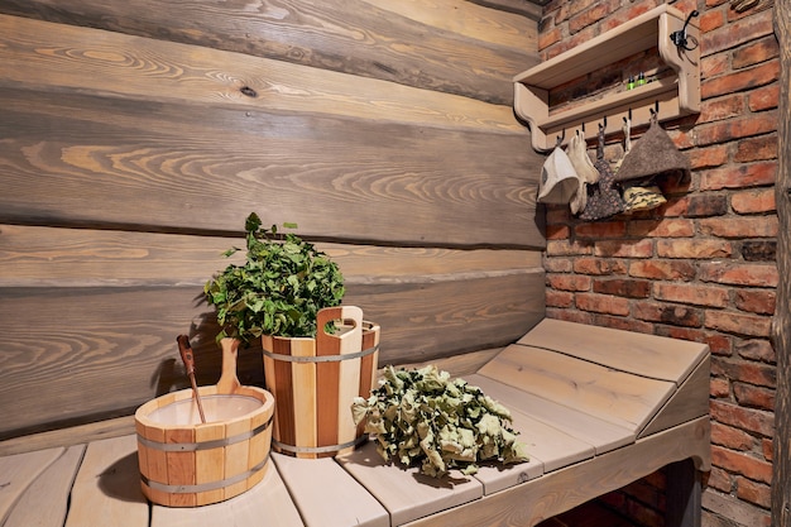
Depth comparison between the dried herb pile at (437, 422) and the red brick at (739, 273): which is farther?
red brick
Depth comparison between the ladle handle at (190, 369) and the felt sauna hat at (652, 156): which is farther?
felt sauna hat
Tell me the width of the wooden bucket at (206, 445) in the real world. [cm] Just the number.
26
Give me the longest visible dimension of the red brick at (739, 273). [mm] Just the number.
234
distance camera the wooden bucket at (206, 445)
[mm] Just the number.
1073
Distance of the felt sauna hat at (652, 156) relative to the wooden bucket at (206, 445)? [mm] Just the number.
1477
